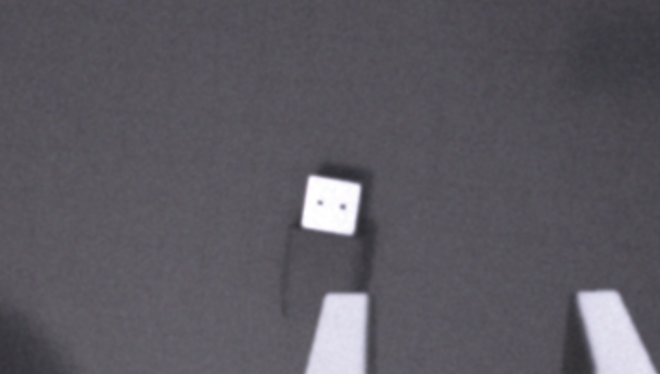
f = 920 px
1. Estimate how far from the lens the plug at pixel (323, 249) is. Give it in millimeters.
roughly 212 millimeters
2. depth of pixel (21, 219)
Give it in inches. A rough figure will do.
roughly 9 inches
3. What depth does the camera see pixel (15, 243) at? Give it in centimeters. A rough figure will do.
roughly 23 centimeters
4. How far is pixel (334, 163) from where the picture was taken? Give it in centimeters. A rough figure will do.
roughly 22 centimeters
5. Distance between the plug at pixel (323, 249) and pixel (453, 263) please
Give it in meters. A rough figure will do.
roughly 0.03 meters
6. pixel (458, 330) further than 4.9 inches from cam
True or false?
true
